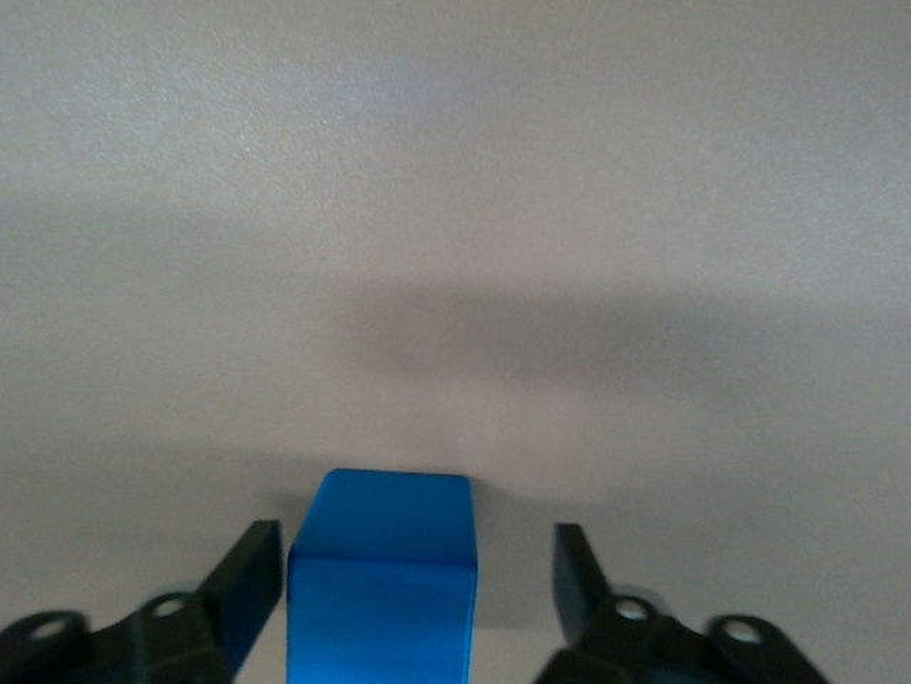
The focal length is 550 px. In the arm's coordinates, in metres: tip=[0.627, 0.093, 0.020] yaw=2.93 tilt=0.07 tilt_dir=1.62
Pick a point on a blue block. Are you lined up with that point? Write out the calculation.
Blue block: at (380, 570)
Spot straight below the gripper: (422, 544)
Gap right in the picture ≈ -0.010 m
Gap up in the picture ≈ 0.008 m (as if seen from straight overhead; perspective puts the point's pixel below the landing spot)
Picture right, in the arm's axes = (cos(yaw), sin(yaw)) = (cos(2.93), sin(2.93)) = (-0.978, 0.210)
Picture up, in the arm's axes = (-sin(yaw), cos(yaw)) = (-0.210, -0.978)
Move = gap right × picture right + gap up × picture up = -0.010 × (-0.978, 0.210) + 0.008 × (-0.210, -0.978) = (0.008, -0.010) m
Goal = tip + move = (0.627, 0.093) + (0.008, -0.010) = (0.635, 0.083) m
Distance to move = √(0.008² + (-0.010)²) = 0.013 m
Lined up (within 0.02 m)? 0.013 < 0.02, so yes
